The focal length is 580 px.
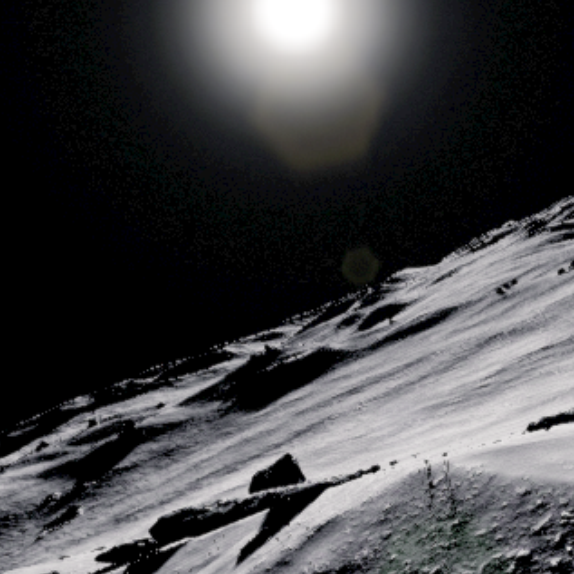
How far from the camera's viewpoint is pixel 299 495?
838cm

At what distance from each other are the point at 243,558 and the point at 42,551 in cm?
7794

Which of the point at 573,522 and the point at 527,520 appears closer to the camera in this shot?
the point at 573,522

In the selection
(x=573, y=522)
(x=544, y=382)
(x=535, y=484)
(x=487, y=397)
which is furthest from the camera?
(x=487, y=397)

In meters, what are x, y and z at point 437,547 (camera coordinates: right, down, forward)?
(1.24, 2.17, 4.49)

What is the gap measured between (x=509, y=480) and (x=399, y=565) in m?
1.21

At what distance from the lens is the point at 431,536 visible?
4682mm

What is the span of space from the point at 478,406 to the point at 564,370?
7376mm

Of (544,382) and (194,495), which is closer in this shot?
(544,382)

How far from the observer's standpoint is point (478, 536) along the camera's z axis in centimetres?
428

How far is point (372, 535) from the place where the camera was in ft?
17.5

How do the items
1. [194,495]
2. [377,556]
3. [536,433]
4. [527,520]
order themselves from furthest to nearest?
1. [194,495]
2. [536,433]
3. [377,556]
4. [527,520]

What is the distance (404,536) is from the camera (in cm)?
494

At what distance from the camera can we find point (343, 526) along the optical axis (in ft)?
19.3

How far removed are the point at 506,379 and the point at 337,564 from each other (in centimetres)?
4677

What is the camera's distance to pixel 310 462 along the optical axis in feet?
156

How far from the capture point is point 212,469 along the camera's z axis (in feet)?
247

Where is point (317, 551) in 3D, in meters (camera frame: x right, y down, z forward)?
(0.32, 2.71, 5.71)

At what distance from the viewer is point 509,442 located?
621cm

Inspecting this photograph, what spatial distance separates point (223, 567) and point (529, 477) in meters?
4.67

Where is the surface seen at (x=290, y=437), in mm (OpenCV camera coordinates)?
(662, 19299, 72752)

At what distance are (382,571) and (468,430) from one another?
3075 cm

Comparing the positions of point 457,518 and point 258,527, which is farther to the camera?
point 258,527
